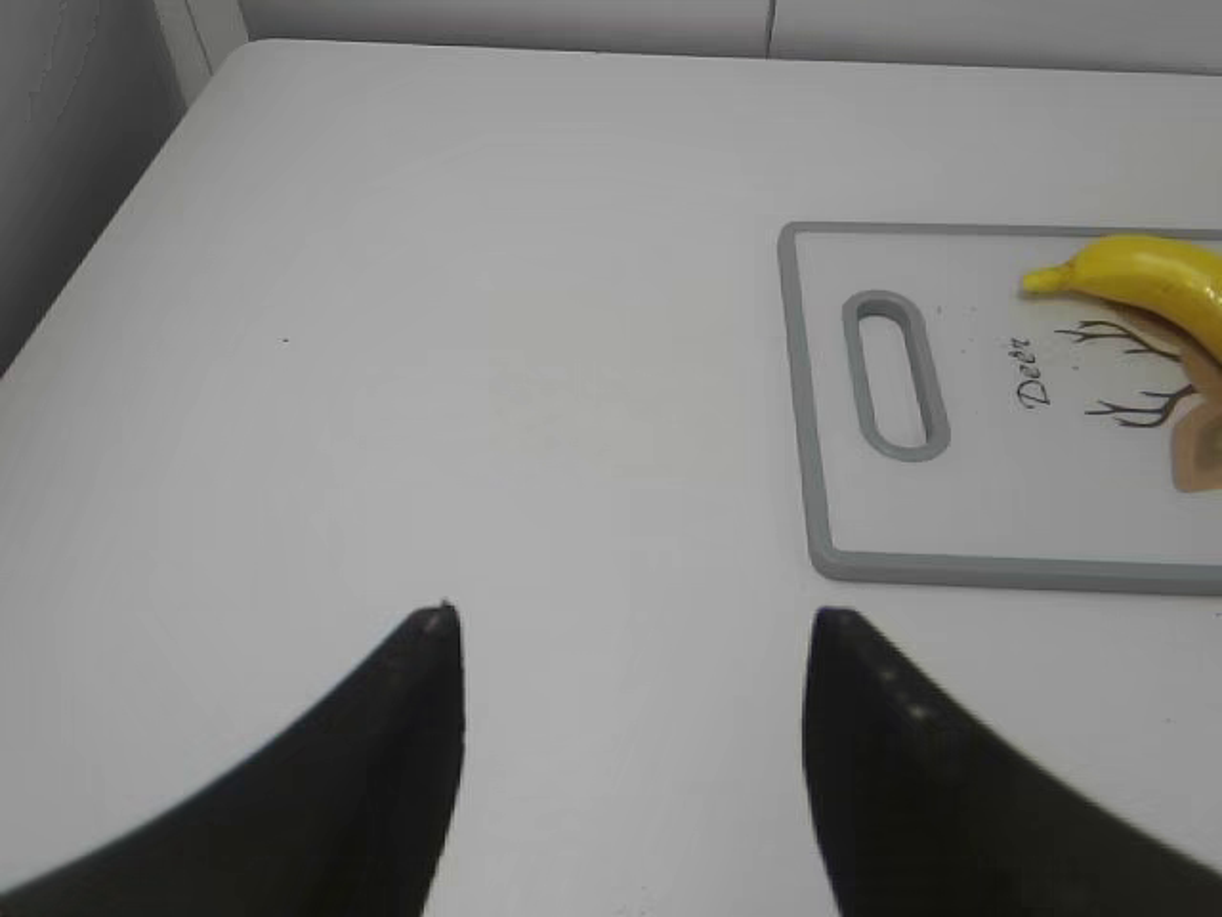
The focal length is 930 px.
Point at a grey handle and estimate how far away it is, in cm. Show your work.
Location: (884, 304)
Edges: (854, 386), (931, 366)
Size in pixels = √((931 - 854)² + (386 - 366)²) = 80 px
Actual size ≈ 4.0 cm
Depth = focal length · actual size / size in pixels = 930 · 4.0 / 80 = 46.5 cm
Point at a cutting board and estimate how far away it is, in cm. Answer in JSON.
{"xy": [999, 438], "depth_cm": 42.7}
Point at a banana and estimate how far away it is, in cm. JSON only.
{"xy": [1169, 277], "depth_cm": 45.5}
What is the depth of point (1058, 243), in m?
0.514
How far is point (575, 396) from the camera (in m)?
0.452
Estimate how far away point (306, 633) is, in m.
0.373
